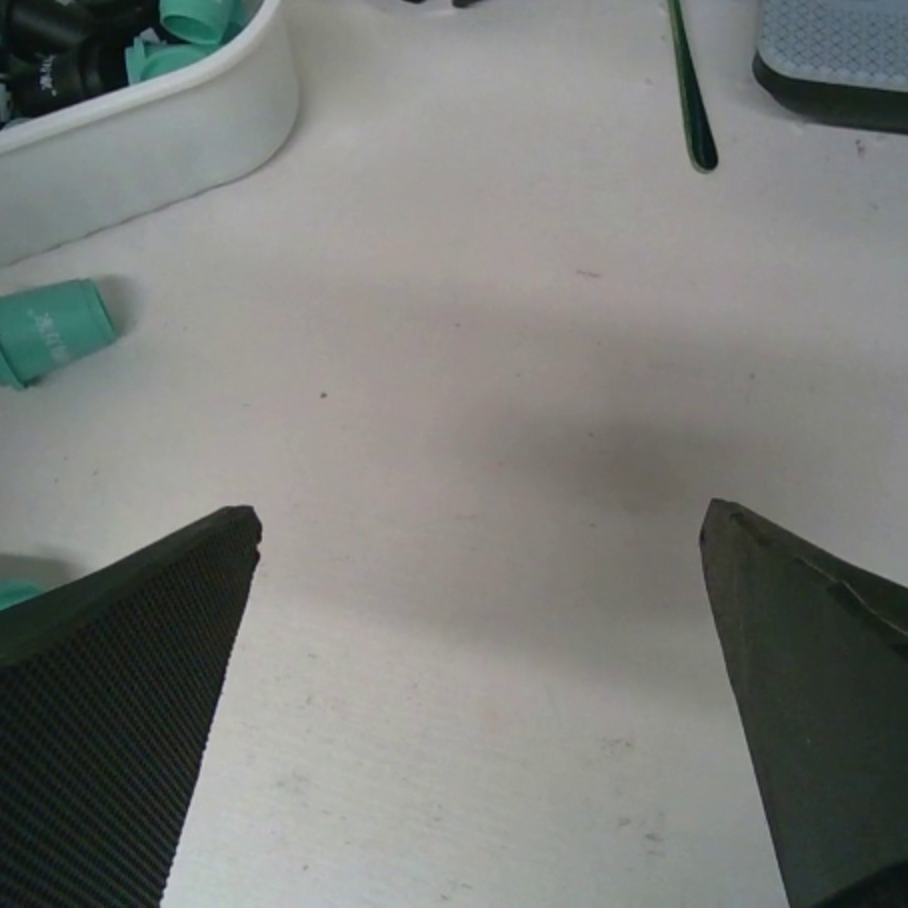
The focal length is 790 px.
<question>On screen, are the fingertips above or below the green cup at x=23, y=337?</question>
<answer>below</answer>
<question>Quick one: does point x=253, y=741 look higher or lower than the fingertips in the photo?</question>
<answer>lower</answer>
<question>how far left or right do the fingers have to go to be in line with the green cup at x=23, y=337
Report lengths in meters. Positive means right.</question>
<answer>-0.152</answer>
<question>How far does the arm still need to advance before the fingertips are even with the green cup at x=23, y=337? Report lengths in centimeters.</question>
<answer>11.5</answer>
